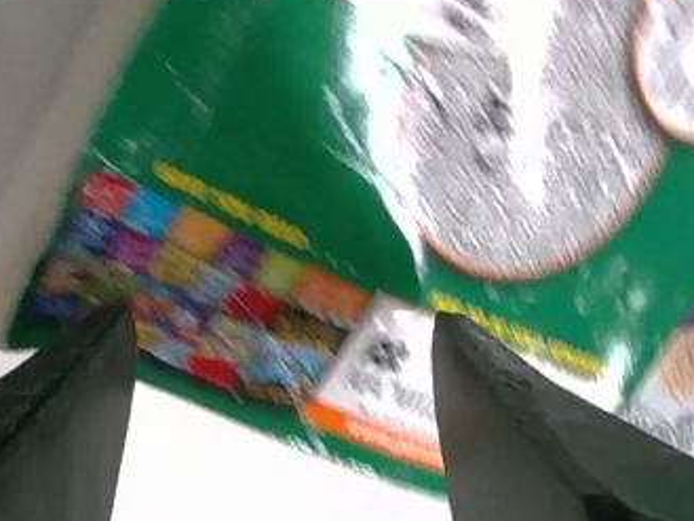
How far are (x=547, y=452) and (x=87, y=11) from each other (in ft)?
0.35

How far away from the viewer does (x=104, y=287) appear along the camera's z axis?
138mm

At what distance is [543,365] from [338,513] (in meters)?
0.09

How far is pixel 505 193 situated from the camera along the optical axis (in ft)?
0.50

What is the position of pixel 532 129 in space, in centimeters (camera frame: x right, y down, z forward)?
(3.0, -2.2, 15.0)

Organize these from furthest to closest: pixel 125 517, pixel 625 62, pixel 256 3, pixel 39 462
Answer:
pixel 125 517 > pixel 625 62 > pixel 256 3 > pixel 39 462

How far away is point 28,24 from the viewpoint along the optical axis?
0.15 metres

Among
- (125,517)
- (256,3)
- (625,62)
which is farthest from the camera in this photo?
(125,517)

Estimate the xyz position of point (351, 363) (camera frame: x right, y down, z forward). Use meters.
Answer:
(0.000, 0.018, 0.160)

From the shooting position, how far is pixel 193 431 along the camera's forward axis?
203 mm

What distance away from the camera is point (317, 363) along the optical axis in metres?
0.16

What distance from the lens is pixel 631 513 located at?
0.224ft

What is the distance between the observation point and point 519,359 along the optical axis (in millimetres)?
119

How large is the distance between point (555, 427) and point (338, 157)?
5.8 cm

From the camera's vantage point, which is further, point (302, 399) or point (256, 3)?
point (302, 399)

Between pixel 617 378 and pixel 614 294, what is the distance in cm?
2.2

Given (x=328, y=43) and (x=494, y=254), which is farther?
(x=494, y=254)

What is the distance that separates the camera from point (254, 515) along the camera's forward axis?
22.4 centimetres

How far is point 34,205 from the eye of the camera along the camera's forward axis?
13.4 cm

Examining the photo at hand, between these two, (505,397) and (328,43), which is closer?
(505,397)

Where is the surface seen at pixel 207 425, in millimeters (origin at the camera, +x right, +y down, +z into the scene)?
(-31, 37, 204)

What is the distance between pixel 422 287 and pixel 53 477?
7.6 cm

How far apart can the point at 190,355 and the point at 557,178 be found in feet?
0.23
